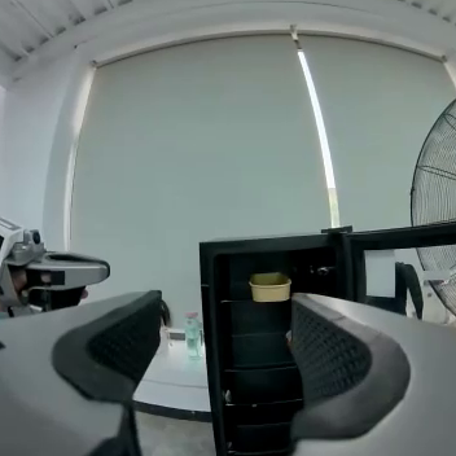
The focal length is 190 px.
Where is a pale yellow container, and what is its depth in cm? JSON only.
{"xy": [270, 288], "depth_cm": 49.6}
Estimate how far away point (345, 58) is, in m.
1.178
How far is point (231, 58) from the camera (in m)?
1.257
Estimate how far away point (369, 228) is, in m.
1.020
